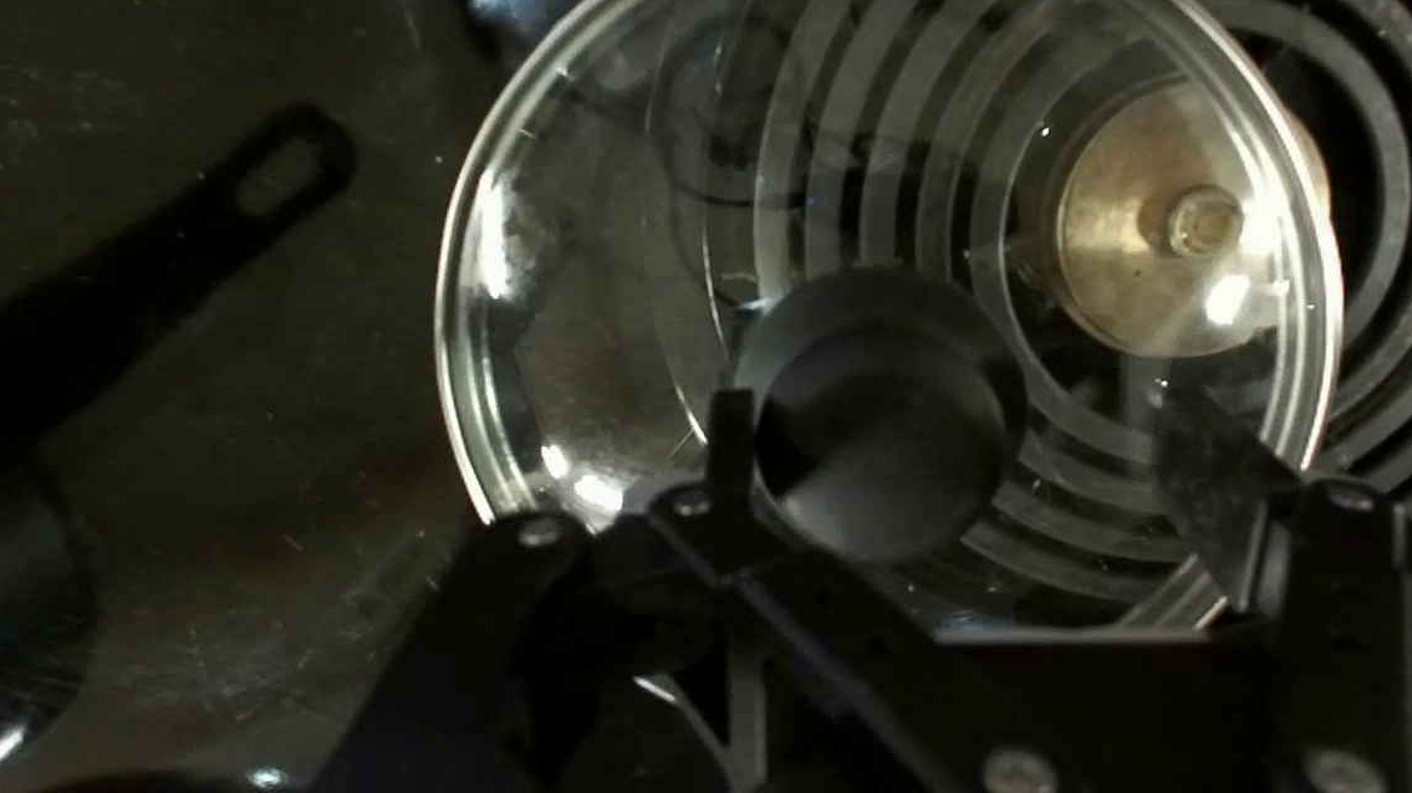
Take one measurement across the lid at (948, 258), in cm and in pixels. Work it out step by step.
Real size ≈ 19.0 cm
Edges: (473, 147), (1336, 350)
Size in the image = √((1336 − 473)² + (350 − 147)²) = 887 px
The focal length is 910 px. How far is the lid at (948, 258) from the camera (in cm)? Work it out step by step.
Depth = focal length × real size / size in the image = 910 × 19.0 / 887 = 19.5 cm
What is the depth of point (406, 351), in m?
0.214
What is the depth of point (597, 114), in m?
0.199
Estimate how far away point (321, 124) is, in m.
0.201
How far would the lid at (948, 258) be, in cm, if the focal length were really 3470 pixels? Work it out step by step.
Depth = focal length × real size / size in the image = 3470 × 19.0 / 887 = 74.3 cm
